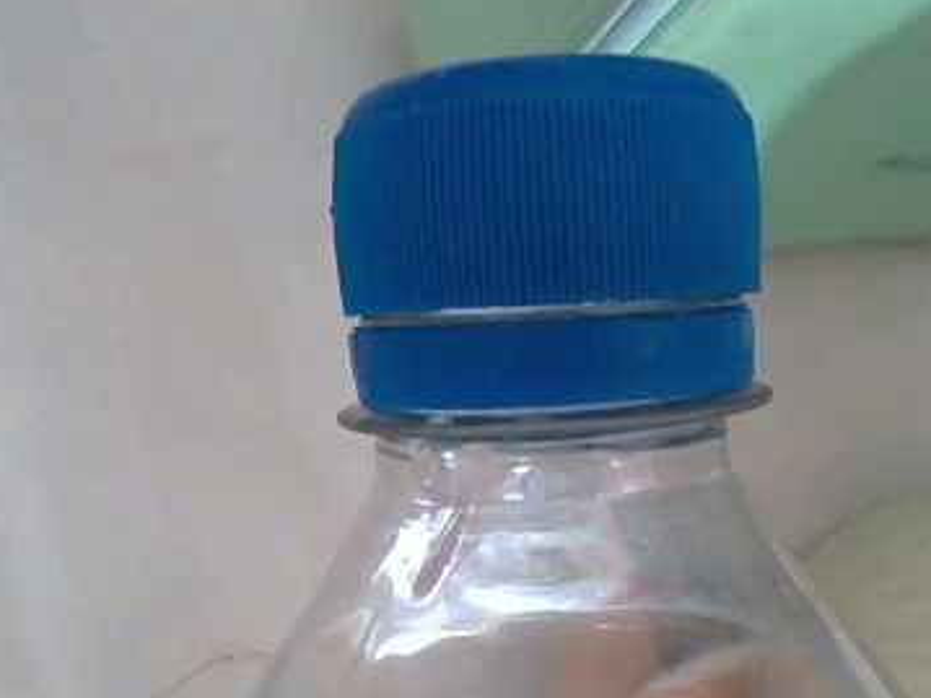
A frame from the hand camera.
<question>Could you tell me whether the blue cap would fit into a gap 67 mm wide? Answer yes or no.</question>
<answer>Yes</answer>
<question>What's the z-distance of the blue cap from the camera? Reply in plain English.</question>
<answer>72 mm.</answer>
